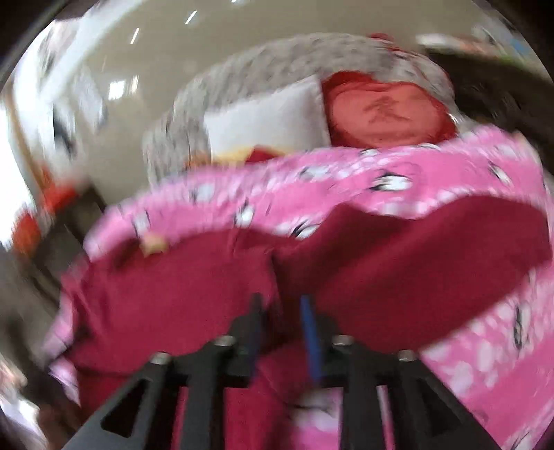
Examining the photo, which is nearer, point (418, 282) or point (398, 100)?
point (418, 282)

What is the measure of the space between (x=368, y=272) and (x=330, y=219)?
0.053 metres

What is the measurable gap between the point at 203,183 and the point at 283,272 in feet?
0.917

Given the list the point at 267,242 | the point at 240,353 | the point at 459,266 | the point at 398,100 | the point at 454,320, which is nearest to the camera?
the point at 240,353

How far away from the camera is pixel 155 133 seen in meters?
0.714

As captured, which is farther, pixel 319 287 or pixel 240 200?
pixel 240 200

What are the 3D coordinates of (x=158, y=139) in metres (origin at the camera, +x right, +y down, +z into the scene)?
(-0.502, -0.447, 0.716)

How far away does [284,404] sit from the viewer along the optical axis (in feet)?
0.311

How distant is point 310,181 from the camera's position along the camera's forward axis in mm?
273

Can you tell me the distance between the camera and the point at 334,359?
73 millimetres

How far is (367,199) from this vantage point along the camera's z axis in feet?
0.702

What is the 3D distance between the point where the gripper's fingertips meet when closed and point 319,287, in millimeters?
34

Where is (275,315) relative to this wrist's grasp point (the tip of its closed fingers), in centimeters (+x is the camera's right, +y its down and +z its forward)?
(-0.3, 0.7, 0.1)

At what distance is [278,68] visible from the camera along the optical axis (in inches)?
21.34

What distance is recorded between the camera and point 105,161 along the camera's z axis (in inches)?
42.43

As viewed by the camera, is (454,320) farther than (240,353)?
Yes

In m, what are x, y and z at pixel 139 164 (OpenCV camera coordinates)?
(-0.900, -0.526, 1.101)

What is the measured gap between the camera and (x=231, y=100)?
618mm

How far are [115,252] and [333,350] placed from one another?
31.3cm

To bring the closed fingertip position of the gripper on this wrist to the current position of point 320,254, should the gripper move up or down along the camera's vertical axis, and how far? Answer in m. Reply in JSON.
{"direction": "up", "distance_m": 0.030}

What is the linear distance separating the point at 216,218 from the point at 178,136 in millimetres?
639

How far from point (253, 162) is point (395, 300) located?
0.483m

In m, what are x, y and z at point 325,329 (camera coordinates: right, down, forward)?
(0.021, 0.037, 0.089)

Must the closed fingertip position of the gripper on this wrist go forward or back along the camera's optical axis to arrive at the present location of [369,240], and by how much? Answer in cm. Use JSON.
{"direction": "forward", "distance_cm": 3.1}

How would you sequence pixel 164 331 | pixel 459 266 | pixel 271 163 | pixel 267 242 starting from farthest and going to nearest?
1. pixel 271 163
2. pixel 267 242
3. pixel 164 331
4. pixel 459 266

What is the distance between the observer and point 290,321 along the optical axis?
13.2cm

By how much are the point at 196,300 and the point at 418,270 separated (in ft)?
0.576
